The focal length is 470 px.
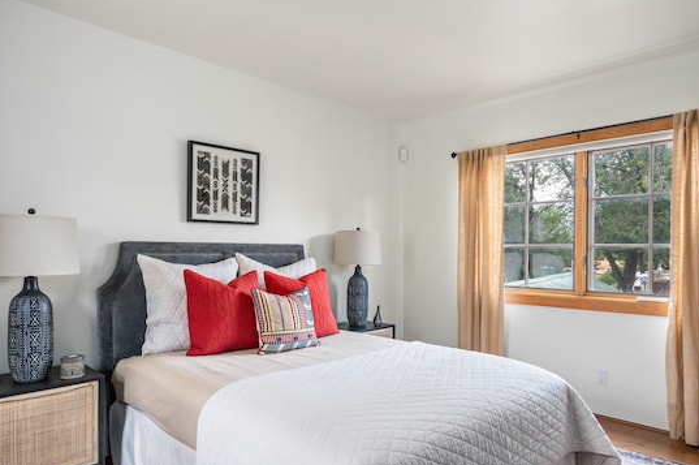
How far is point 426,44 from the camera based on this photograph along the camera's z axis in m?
2.98

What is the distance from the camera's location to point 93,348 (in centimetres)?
270

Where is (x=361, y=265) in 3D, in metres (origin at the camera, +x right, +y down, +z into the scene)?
(0.11, 0.29, 4.06)

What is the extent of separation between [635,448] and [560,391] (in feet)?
4.16

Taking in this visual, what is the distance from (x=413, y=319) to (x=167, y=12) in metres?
3.23

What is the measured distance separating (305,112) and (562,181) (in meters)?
2.15

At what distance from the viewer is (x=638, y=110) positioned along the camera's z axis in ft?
10.5

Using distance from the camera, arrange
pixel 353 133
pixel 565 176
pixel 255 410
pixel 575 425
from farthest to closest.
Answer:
pixel 353 133
pixel 565 176
pixel 575 425
pixel 255 410

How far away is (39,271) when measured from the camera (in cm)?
216

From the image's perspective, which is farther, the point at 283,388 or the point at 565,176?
the point at 565,176

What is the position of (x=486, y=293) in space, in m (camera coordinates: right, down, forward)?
(1.14, 0.51, 3.83)

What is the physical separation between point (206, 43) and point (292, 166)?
3.71 ft

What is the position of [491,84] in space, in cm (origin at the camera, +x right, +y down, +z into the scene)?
(110, -115, 364)

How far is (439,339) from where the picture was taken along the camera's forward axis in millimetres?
4282

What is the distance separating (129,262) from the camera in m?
2.79

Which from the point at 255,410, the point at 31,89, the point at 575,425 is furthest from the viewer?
the point at 31,89

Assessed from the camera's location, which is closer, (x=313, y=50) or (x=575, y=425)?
(x=575, y=425)

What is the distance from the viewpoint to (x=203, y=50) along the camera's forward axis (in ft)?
10.3

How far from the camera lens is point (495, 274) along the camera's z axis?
12.5 ft

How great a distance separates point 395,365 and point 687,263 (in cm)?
205

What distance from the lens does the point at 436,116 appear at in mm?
4409

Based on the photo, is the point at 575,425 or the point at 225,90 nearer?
the point at 575,425

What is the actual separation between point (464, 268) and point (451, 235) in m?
0.37
